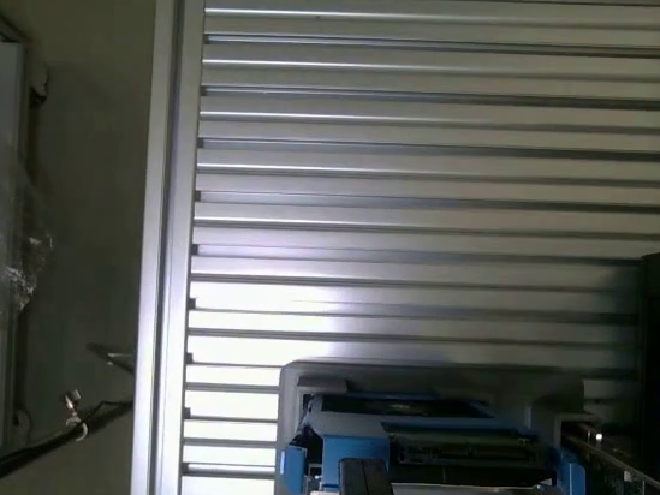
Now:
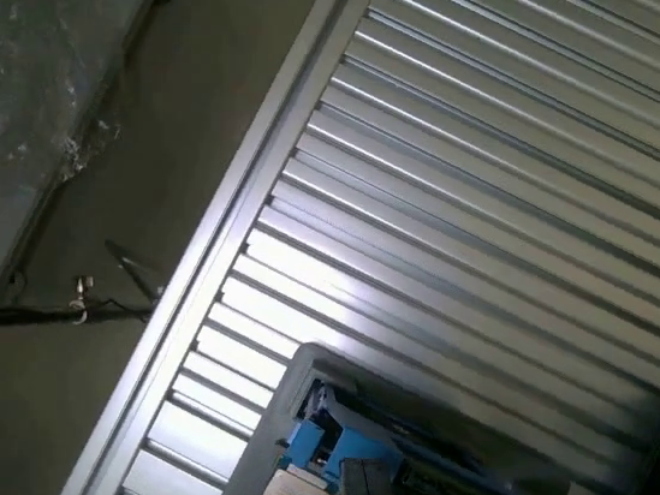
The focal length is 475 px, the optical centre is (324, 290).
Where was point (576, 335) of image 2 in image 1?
[527, 245]
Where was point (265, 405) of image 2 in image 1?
[274, 438]
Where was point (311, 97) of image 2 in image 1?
[190, 139]
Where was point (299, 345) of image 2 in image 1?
[281, 369]
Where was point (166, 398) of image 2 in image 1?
[182, 473]
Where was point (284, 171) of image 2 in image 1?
[195, 217]
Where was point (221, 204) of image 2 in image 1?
[151, 274]
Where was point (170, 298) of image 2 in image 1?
[143, 379]
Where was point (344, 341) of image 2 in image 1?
[324, 347]
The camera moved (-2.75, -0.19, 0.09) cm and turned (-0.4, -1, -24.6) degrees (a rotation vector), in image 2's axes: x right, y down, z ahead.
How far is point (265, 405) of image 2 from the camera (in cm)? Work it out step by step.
Match in image 1: (274, 438)
Lens distortion: small
With the camera's turn undone = (274, 438) rotated by (0.4, 1, 24.6) degrees = (226, 402)
Disparity in x = 226 - 265 = -39 px
Pixels from centre = 226 - 324 = -98 px
Depth = (focal length * move right - pixels from centre * move ahead) / disparity = (475 * (-2.75) - (-98) * 0.09) / (-39) = (-1306.25 - (-8.82)) / (-39) = -1297.43 / (-39) = 33.3 cm
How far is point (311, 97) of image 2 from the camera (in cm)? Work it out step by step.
Match in image 1: (190, 139)
Lens distortion: small
With the camera's turn undone = (190, 139) rotated by (0.4, 1, 24.6) degrees = (274, 96)
Disparity in x = 274 - 311 = -37 px
Pixels from centre = 274 - 324 = -50 px
Depth = (focal length * move right - pixels from centre * move ahead) / disparity = (475 * (-2.75) - (-50) * 0.09) / (-37) = (-1306.25 - (-4.5)) / (-37) = -1301.75 / (-37) = 35.2 cm
